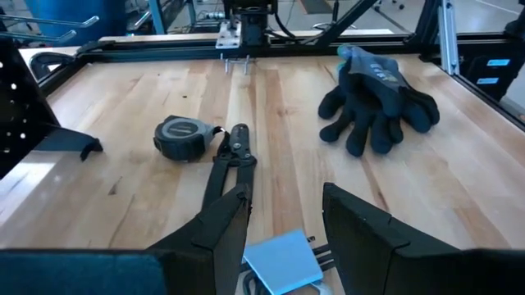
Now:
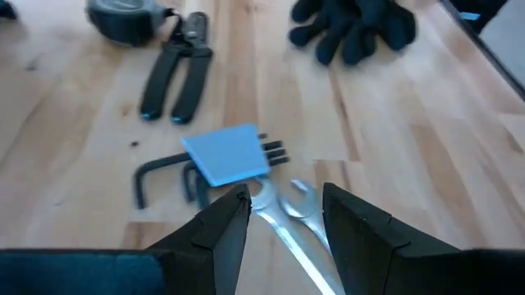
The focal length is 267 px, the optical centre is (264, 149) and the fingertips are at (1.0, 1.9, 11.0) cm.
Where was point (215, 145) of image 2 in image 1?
[270, 254]
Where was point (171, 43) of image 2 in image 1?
[220, 155]
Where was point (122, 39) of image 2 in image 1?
[182, 158]
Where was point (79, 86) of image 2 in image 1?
[149, 204]
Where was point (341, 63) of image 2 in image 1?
[372, 153]
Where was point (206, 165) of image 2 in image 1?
[262, 276]
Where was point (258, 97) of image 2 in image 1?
[301, 199]
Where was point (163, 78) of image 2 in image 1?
[218, 189]
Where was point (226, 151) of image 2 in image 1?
[281, 259]
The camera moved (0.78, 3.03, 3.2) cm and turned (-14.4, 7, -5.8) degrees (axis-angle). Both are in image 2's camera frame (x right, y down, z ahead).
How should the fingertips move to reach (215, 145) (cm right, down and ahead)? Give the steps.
Match in image 1: (270, 254)
Lens distortion: small
Corrected for the turn = (270, 254) rotated by (14.4, -7, 5.8) degrees = (231, 181)
Disparity in y = 181 − 145 = 36 px
Pixels from centre = 181 − 149 = 32 px
Depth = (focal length × move down − pixels from centre × move ahead) / disparity = (267 × 3.03 − 32 × 3.2) / 36 = (809.01 − 102.4) / 36 = 706.61 / 36 = 19.6 cm
Right of the camera = (x − centre x) × depth / focal length = (215 − 264) × 19.6 / 267 = -3.6 cm
Down from the camera = (y − centre y) × depth / focal length = (145 − 149) × 19.6 / 267 = -0.3 cm
From the fingertips = (right, down, depth) − fingertips = (-3.6, -0.3, 19.6) − (1.0, 1.9, 11.0) = (-4.6, -2.2, 8.6) cm
Between the fingers? no
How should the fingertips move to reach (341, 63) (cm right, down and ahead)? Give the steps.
Match in image 1: (372, 153)
Lens distortion: small
Corrected for the turn = (372, 153) rotated by (14.4, -7, 5.8) degrees = (340, 95)
Disparity in y = 95 − 63 = 32 px
Pixels from centre = 95 − 149 = -54 px
Depth = (focal length × move down − pixels from centre × move ahead) / disparity = (267 × 3.03 − (-54) × 3.2) / 32 = (809.01 − (-172.8)) / 32 = 981.81 / 32 = 30.7 cm
Right of the camera ≈ 9.0 cm
Down from the camera ≈ -10.0 cm
From the fingertips = (right, down, depth) − fingertips = (9.0, -10.0, 30.7) − (1.0, 1.9, 11.0) = (8.0, -11.9, 19.7) cm
Between the fingers? no
